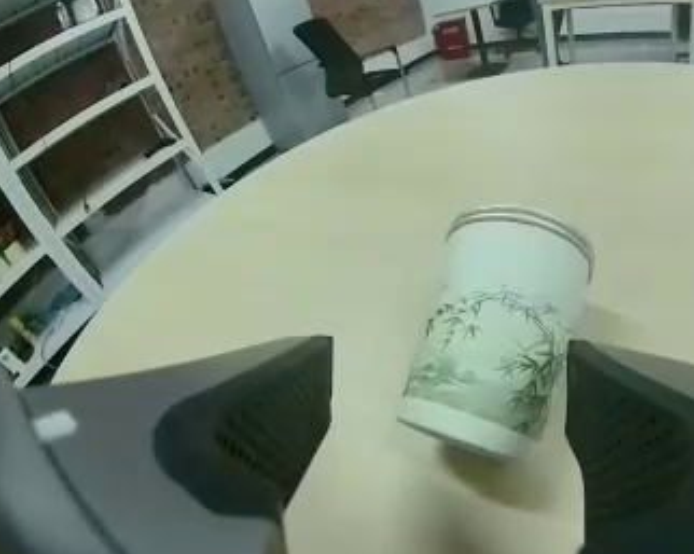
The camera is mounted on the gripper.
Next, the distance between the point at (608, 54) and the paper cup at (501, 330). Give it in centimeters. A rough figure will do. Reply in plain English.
From the point at (608, 54) to the paper cup at (501, 330) it is 381 cm.

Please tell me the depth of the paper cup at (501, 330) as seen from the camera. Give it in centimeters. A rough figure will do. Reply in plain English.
Looking through the camera, the paper cup at (501, 330) is about 11 cm away.

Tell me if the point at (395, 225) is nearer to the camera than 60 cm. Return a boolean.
True

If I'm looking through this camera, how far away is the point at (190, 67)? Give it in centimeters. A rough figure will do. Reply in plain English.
The point at (190, 67) lies at roughly 235 cm from the camera.

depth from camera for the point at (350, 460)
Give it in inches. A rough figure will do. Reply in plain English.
The camera is separated from the point at (350, 460) by 7 in.

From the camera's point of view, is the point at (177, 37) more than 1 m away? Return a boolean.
True

